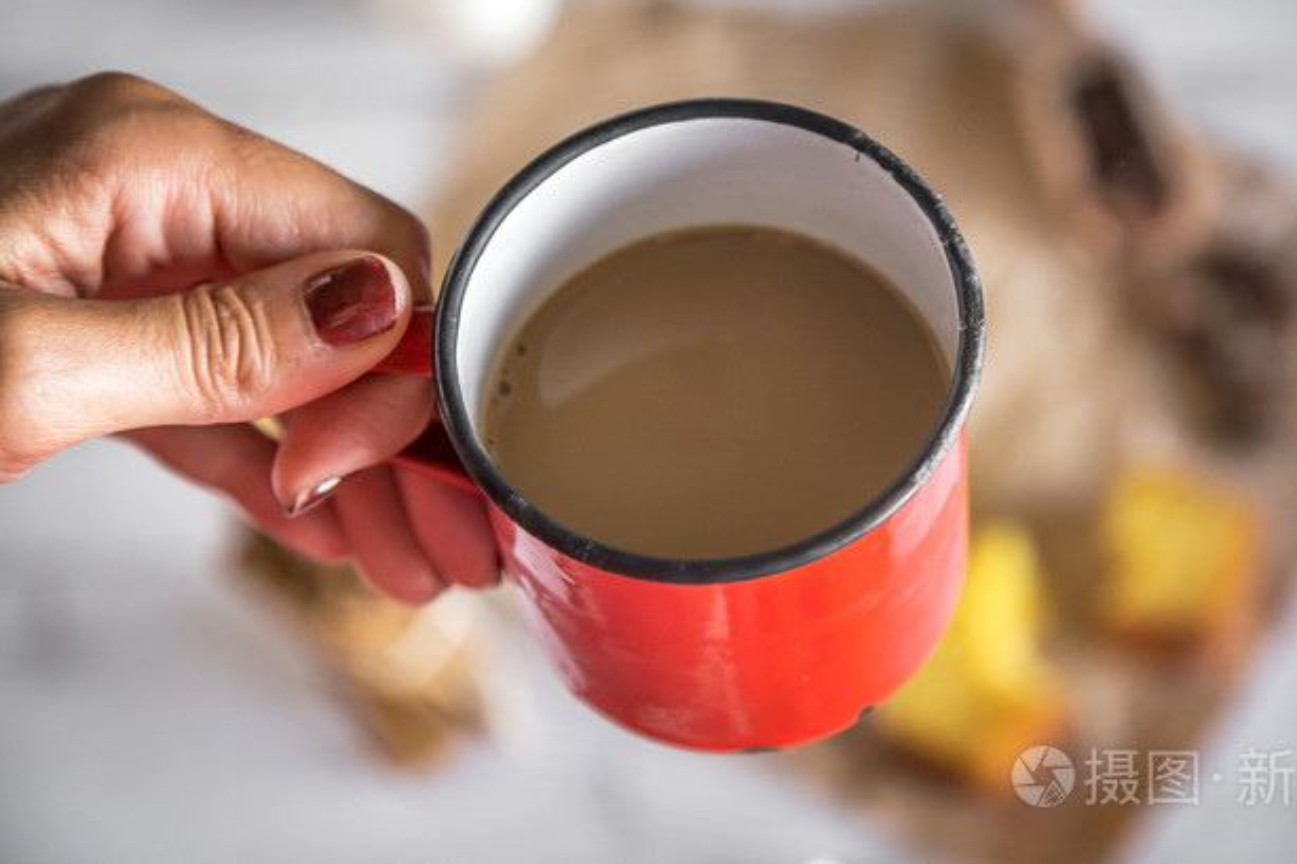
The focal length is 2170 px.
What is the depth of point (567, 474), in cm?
35.3
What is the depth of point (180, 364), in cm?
35.7
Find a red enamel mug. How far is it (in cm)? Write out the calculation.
Location: (729, 607)
Endpoints: (660, 106), (767, 746)
Apparent size = √((767 - 660)² + (746 - 106)²) = 649 px
Real size ≈ 10.1 cm
Depth = focal length · real size / apparent size = 2170 · 10.1 / 649 = 33.8 cm
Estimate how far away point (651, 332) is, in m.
0.367
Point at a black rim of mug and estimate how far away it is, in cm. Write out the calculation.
Location: (738, 562)
Endpoints: (438, 381), (983, 317)
Apparent size = √((983 - 438)² + (381 - 317)²) = 549 px
Real size ≈ 8.0 cm
Depth = focal length · real size / apparent size = 2170 · 8.0 / 549 = 31.6 cm
